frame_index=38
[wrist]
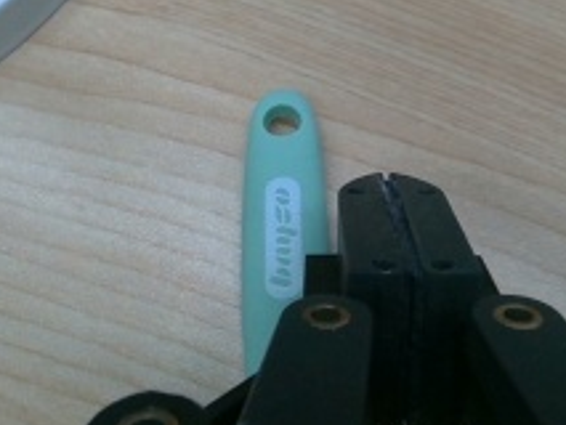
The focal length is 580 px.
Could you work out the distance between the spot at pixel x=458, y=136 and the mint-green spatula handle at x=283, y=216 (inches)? roughly 1.7 inches
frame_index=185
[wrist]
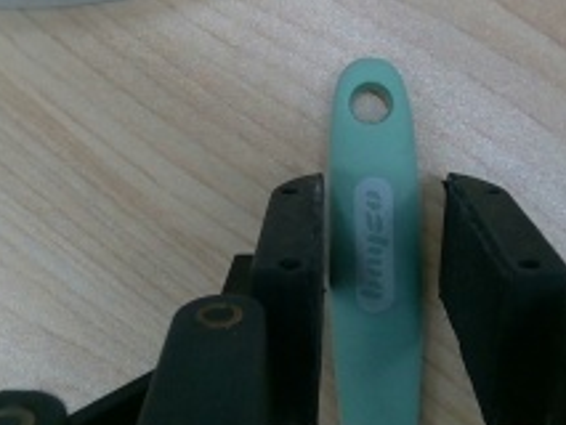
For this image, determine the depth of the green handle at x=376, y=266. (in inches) roughly 3.5 inches
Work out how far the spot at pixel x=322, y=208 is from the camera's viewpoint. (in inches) roughly 3.4 inches
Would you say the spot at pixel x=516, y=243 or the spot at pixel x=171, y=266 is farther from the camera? the spot at pixel x=171, y=266
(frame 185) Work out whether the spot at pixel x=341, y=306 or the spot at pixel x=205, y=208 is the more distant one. the spot at pixel x=205, y=208
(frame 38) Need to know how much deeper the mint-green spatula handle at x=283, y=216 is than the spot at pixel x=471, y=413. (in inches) roughly 1.7 inches
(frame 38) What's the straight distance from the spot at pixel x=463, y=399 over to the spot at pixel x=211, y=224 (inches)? roughly 2.6 inches
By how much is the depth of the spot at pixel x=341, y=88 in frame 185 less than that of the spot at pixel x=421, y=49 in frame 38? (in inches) 1.1 inches
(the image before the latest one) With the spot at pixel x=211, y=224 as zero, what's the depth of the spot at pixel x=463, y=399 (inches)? roughly -2.0 inches
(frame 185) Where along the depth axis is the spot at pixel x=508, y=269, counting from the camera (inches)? roughly 2.7 inches
